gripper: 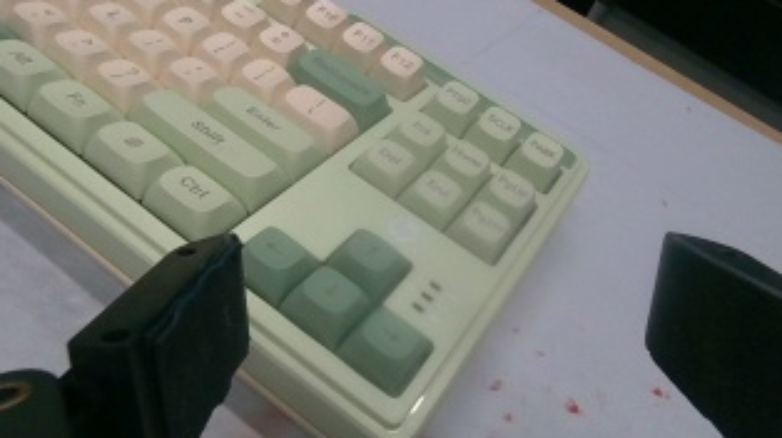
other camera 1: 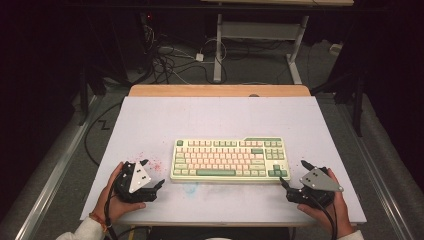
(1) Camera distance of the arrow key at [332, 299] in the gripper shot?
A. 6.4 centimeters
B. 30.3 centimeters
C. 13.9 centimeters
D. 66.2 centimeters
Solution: C
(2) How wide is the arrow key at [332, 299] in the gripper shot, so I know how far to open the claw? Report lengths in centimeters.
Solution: 1.7 centimeters
